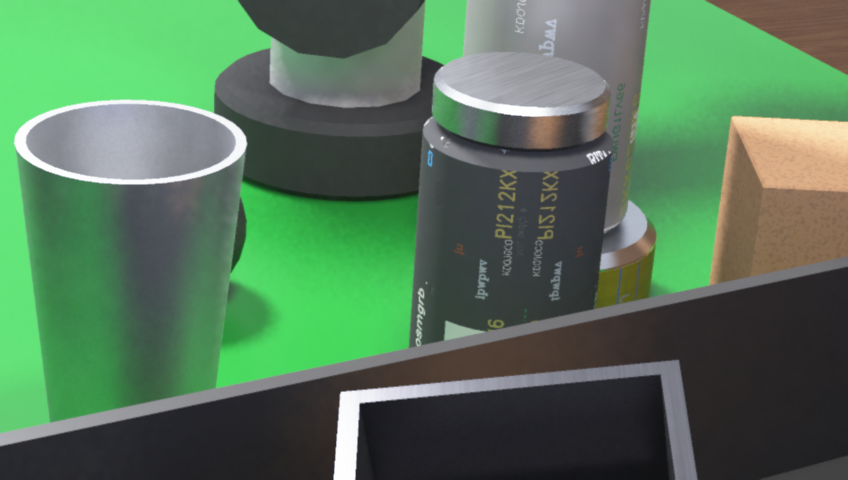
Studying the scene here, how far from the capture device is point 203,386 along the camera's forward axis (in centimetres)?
59.8

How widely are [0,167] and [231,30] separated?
22.0 centimetres

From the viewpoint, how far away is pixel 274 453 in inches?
20.82

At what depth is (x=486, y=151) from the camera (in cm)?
62.3

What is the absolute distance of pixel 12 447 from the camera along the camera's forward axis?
0.486m

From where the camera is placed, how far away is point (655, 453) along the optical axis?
508 millimetres

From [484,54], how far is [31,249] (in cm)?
17.2

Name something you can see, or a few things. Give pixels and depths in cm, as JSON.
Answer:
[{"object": "cup", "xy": [129, 248], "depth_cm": 55.8}]

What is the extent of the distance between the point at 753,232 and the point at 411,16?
0.186m

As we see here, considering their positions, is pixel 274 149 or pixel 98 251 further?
pixel 274 149

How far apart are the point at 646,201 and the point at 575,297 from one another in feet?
0.695

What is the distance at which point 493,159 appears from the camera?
2.038 ft

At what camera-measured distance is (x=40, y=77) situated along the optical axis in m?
0.946

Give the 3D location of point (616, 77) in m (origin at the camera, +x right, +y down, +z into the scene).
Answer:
(0.068, -0.058, 0.693)

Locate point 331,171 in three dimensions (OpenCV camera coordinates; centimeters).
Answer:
(-3.9, -2.9, 82.0)

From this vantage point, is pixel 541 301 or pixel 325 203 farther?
pixel 325 203

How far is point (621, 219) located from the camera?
0.727 meters
